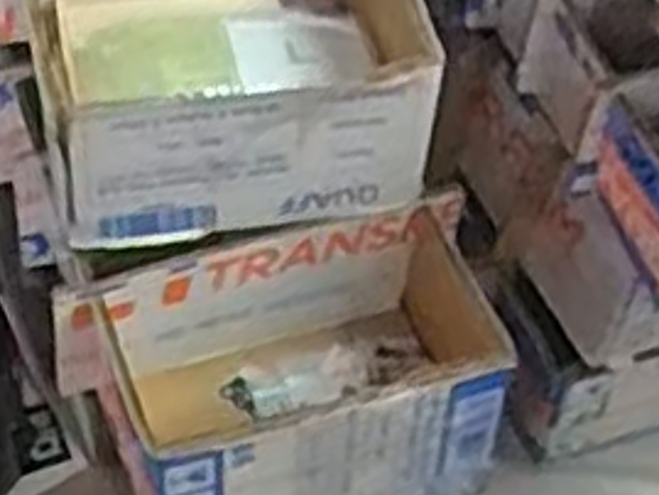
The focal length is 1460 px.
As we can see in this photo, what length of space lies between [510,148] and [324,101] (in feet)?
0.55

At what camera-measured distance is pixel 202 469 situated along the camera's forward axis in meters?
0.56

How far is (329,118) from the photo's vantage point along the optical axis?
0.58 meters

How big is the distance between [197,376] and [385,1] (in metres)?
0.19

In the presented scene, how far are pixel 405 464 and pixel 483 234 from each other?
0.497 feet

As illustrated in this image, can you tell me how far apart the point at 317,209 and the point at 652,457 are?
0.797 ft

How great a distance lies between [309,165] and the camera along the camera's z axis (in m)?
0.60

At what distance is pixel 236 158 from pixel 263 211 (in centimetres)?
3.4

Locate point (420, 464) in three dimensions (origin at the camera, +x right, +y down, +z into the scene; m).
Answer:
(0.037, 0.090, 0.613)

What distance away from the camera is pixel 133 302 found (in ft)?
2.00

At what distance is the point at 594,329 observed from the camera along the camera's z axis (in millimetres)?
674

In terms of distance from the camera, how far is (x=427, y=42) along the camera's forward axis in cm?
58.3

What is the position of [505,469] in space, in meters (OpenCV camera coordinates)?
(0.086, 0.109, 0.728)

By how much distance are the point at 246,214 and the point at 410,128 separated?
0.08 metres

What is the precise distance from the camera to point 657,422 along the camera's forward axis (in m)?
0.75

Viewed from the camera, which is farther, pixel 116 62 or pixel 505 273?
pixel 505 273

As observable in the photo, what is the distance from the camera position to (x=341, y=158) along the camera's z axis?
0.60 m

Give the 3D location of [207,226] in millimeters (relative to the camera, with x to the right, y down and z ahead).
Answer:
(-51, -9, 606)

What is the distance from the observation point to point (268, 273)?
0.63 m
